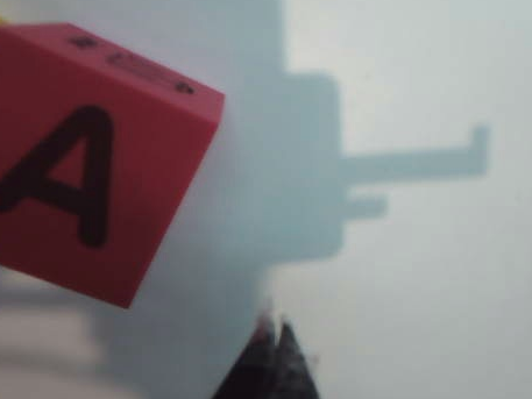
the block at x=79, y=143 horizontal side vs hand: left
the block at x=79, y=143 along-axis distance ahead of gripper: 3.4 centimetres
